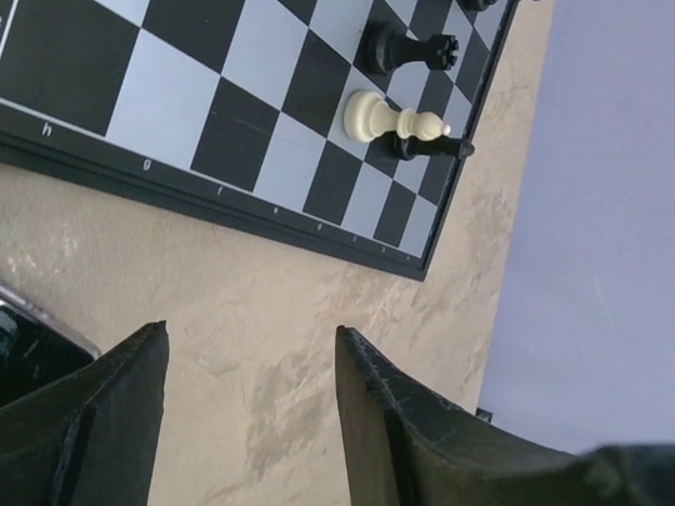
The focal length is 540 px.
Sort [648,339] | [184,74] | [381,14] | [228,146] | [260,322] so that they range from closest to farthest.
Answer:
[184,74] < [228,146] < [381,14] < [260,322] < [648,339]

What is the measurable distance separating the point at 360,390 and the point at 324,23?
17.0cm

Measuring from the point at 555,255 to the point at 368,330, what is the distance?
29.7 cm

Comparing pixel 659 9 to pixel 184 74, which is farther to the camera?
pixel 659 9

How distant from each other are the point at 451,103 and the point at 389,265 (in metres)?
0.11

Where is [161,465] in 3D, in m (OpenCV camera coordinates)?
(-0.084, 0.101, 0.248)

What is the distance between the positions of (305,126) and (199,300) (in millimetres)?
90

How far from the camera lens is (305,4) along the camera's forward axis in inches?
8.23

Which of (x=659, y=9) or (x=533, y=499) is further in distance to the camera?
(x=659, y=9)

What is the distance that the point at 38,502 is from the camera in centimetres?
6.3

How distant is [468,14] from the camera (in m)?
0.32

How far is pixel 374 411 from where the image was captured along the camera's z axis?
0.301 ft

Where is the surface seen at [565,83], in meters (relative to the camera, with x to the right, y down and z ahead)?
(0.215, -0.162, 0.533)

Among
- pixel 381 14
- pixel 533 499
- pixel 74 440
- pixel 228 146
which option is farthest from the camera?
pixel 381 14

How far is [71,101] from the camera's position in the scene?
0.14m

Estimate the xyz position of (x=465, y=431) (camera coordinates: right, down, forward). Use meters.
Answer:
(0.018, 0.026, 0.080)

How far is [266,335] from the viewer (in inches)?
11.28

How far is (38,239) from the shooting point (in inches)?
6.58

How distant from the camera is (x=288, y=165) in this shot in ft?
0.75

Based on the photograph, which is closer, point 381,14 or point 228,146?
point 228,146

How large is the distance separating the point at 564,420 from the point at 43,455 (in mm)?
676

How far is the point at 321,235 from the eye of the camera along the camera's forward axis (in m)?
0.26

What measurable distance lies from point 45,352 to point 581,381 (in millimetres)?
589
